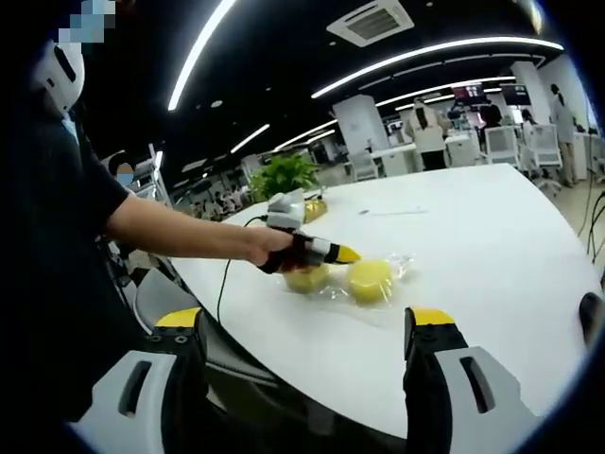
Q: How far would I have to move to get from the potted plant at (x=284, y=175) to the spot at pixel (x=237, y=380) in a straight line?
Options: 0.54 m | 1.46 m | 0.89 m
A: 0.89 m
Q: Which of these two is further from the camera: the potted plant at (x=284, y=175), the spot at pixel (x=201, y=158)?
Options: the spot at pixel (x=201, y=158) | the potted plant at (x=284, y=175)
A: the spot at pixel (x=201, y=158)
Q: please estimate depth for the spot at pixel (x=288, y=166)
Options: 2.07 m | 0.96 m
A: 0.96 m
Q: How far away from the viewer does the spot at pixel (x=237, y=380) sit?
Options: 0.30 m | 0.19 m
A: 0.19 m
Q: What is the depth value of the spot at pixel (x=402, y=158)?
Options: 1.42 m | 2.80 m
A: 2.80 m
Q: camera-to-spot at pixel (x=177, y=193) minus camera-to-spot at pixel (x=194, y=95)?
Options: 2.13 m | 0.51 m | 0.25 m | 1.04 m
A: 2.13 m
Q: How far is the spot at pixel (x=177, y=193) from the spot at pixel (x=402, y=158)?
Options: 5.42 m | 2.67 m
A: 5.42 m
